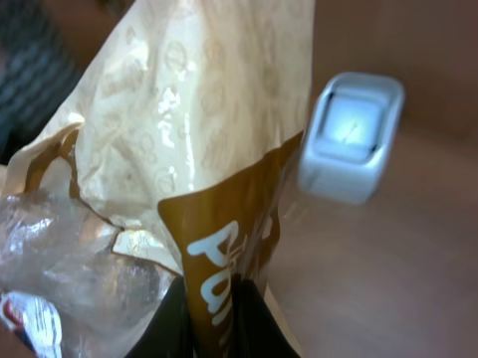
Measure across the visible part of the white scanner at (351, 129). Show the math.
Real size ≈ 15.8 cm
Edges: (332, 198), (367, 74)
Apparent size = √((367 - 332)² + (198 - 74)²) = 129 px
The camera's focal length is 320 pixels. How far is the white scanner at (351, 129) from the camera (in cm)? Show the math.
Depth = focal length · real size / apparent size = 320 · 15.8 / 129 = 39.2 cm
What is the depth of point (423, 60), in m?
0.370
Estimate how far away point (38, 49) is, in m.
0.482
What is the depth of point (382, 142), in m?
0.361
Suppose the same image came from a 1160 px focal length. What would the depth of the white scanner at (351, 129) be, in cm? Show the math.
Depth = focal length · real size / apparent size = 1160 · 15.8 / 129 = 142.1 cm
